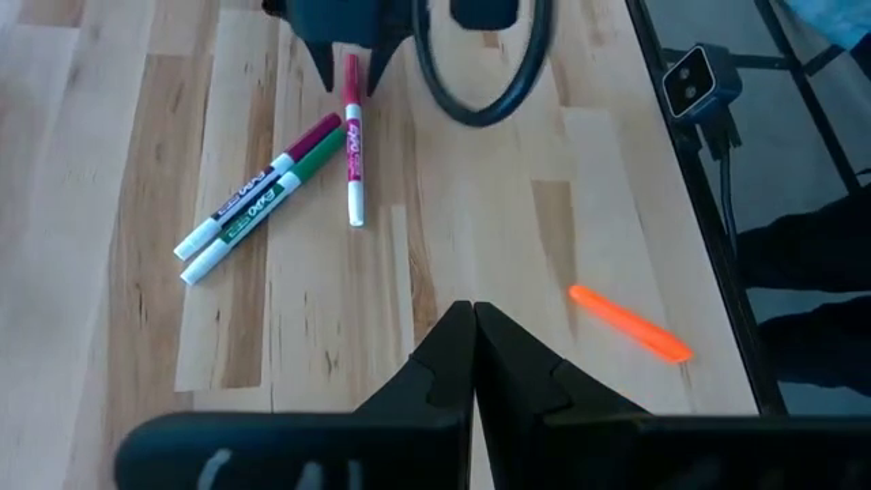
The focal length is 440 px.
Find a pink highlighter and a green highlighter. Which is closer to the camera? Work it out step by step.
Pink highlighter: pixel (351, 61), depth ≈ 32.5 cm
Green highlighter: pixel (304, 170), depth ≈ 28.5 cm
Depths: 28.5 < 32.5
Answer: green highlighter
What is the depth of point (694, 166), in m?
0.357
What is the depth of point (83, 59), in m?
0.296
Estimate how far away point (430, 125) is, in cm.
32.7
